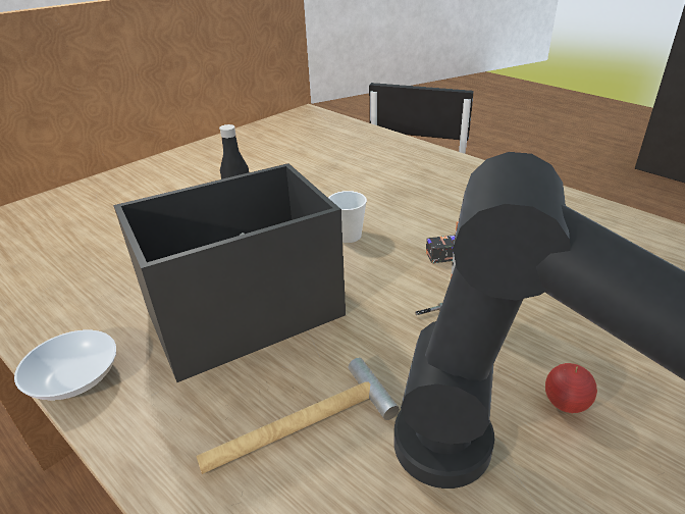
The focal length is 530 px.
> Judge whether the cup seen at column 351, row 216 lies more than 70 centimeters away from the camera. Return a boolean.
True
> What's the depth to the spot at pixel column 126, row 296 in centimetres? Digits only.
103
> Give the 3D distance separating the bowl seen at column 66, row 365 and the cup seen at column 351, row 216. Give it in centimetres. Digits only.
57
